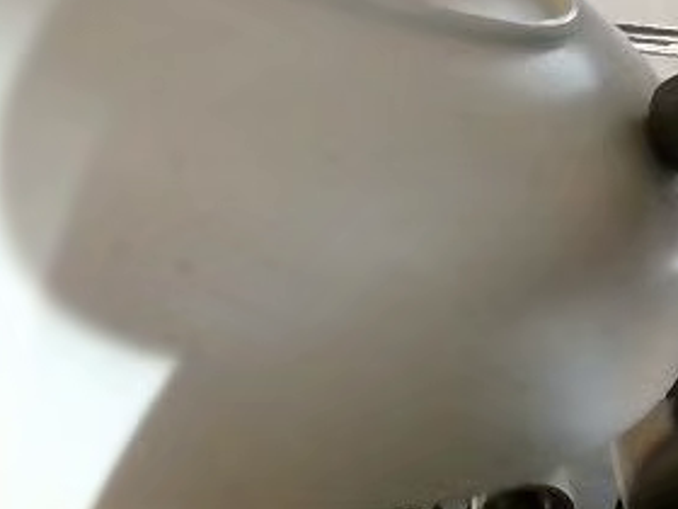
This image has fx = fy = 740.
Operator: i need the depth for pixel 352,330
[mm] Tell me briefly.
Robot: Its depth is about 77 millimetres.
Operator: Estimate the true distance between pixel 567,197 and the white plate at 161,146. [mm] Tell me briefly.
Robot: My estimate is 45 millimetres.
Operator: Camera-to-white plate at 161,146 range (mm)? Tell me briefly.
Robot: 72 millimetres.
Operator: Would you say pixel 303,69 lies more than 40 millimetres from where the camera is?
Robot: Yes.
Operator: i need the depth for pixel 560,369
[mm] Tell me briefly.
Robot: Maybe 84 millimetres.
